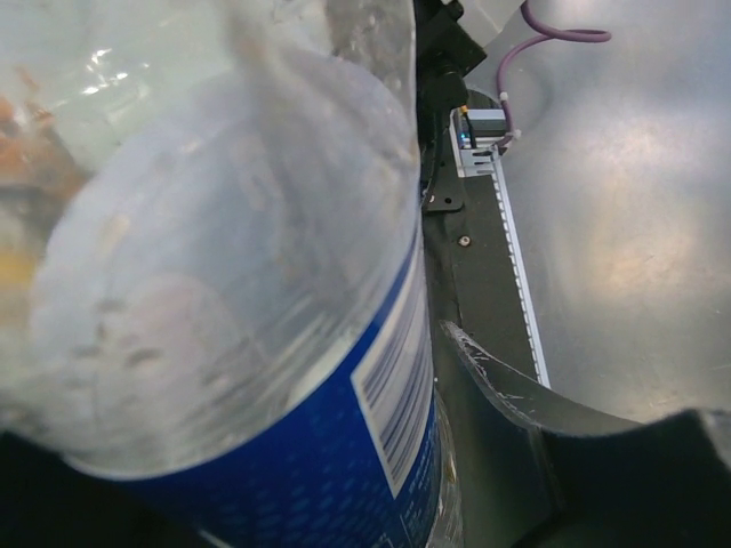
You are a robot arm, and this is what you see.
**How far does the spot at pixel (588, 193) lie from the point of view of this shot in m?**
Approximately 0.447 m.

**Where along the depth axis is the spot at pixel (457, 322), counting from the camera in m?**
Approximately 0.389 m.

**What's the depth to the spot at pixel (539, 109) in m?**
Approximately 0.477 m.

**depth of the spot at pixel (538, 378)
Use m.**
Approximately 0.378 m.

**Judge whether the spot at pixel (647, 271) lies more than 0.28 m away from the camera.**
Yes.

